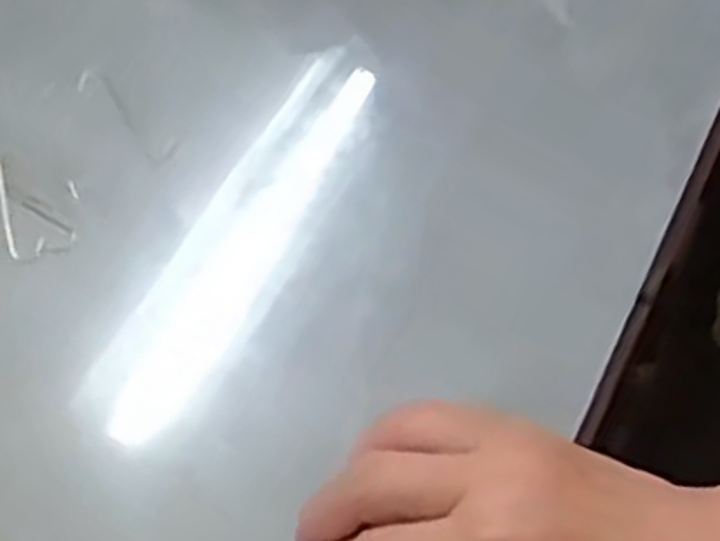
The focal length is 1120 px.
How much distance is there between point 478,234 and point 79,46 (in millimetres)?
202

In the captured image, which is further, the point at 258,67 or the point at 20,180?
the point at 258,67

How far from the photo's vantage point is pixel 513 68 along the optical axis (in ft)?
1.67

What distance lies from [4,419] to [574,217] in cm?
24.2

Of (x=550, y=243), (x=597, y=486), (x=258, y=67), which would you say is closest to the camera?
(x=597, y=486)

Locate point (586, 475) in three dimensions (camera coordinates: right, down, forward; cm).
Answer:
(6.9, 6.3, 34.2)

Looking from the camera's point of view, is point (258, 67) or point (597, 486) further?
point (258, 67)

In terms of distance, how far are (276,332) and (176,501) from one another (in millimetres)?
76

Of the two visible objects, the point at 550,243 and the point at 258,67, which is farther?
the point at 258,67

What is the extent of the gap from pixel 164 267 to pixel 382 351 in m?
0.10

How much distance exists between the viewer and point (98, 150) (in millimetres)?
484

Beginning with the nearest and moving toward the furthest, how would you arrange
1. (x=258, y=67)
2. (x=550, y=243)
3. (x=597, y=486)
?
1. (x=597, y=486)
2. (x=550, y=243)
3. (x=258, y=67)

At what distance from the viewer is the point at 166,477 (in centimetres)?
39.4

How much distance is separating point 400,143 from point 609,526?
0.676 ft

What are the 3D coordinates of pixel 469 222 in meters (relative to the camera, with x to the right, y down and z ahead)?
(0.046, -0.020, 0.467)

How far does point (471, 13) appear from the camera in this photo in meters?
0.54

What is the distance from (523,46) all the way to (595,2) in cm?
4.4

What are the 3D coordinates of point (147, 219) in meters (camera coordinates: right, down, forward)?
(-0.089, -0.021, 0.468)

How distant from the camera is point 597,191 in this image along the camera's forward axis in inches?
18.84

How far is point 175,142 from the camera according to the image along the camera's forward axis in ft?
1.62

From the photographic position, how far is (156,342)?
428 millimetres

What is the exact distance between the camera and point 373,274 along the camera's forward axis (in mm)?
446

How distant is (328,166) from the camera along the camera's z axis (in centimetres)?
47.1
